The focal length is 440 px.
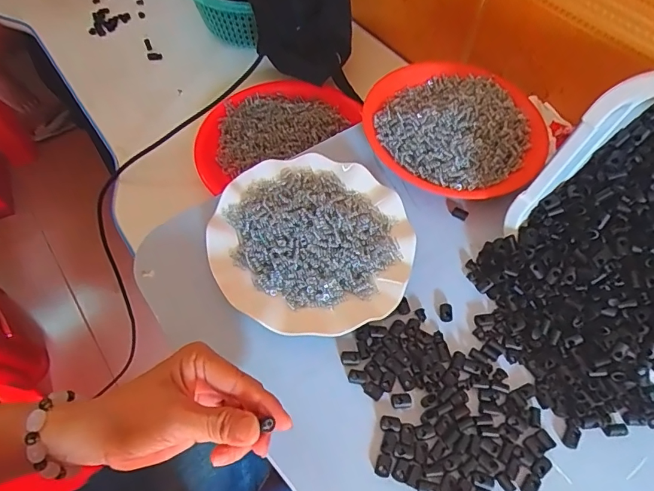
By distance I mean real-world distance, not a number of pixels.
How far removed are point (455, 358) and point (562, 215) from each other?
0.504ft

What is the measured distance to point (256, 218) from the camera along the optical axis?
0.40 meters

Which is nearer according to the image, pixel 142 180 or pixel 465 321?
pixel 465 321

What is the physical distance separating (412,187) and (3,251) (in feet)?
3.74

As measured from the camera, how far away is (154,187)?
542mm

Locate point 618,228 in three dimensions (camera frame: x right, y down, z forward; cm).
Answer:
(23.8, -1.4, 36.9)

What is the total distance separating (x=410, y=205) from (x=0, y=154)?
1.26 metres

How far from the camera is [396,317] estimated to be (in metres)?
0.39

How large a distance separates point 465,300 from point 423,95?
9.64 inches

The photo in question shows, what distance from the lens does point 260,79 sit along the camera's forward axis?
2.008 feet

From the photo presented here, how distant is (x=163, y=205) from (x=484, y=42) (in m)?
0.45

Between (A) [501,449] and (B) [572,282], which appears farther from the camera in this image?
(B) [572,282]

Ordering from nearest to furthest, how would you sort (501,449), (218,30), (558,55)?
(501,449) < (558,55) < (218,30)

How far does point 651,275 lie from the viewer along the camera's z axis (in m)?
0.36

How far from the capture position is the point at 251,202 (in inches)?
16.32

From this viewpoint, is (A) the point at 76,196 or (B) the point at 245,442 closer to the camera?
(B) the point at 245,442

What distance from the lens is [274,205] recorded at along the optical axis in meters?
0.41

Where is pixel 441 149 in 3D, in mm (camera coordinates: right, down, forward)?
(117, -98, 457)

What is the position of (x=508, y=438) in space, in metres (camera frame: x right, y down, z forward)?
(0.139, 0.148, 0.344)

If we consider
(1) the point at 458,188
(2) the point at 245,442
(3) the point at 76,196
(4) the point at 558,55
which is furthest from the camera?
(3) the point at 76,196

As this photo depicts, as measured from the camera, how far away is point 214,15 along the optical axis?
1.968 feet

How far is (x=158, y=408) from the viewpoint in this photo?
0.27 metres

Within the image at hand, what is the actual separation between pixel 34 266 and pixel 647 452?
1.32 meters
